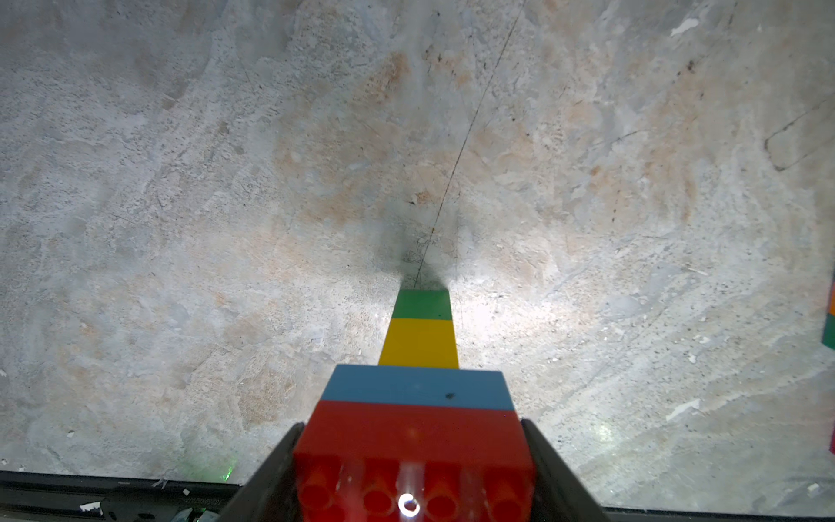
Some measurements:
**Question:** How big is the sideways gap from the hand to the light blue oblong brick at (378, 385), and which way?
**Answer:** Approximately 1.2 centimetres to the left.

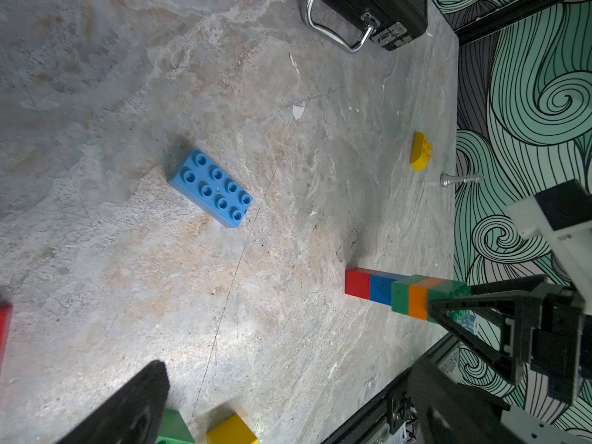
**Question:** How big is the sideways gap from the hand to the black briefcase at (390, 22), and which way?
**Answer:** Approximately 13.8 centimetres to the right.

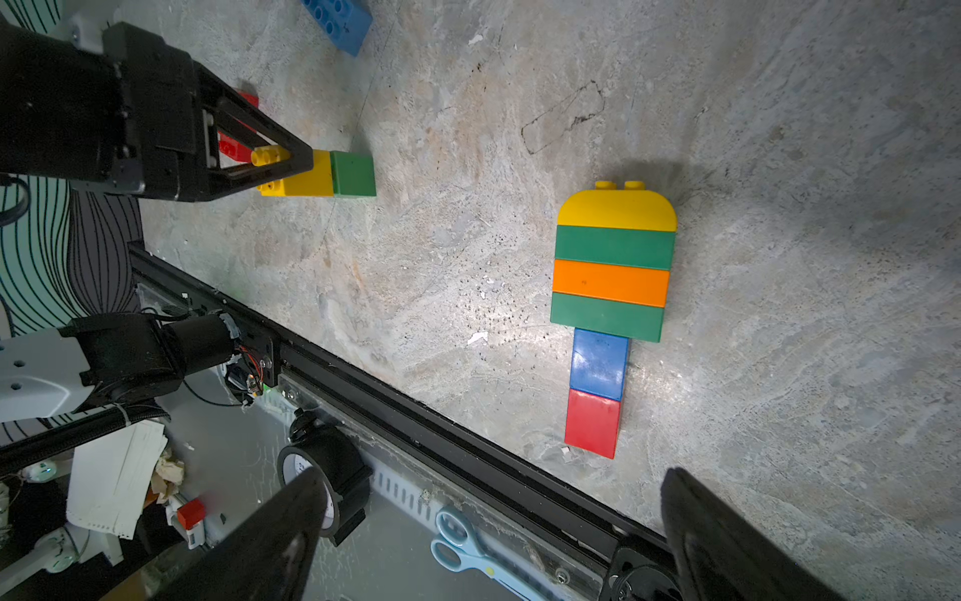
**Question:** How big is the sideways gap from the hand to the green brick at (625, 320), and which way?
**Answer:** Approximately 7.7 centimetres to the right.

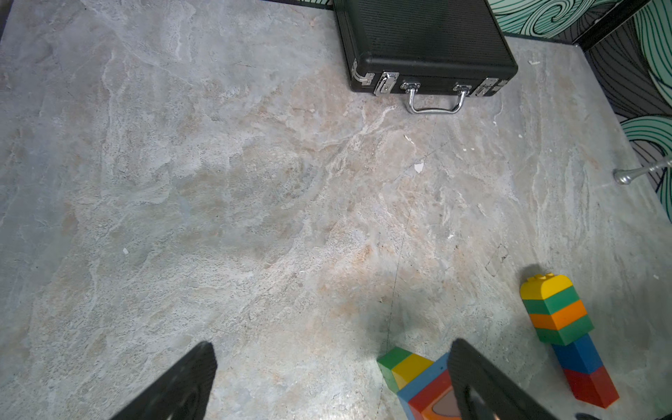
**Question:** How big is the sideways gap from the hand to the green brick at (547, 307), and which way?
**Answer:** Approximately 29.4 centimetres to the right.

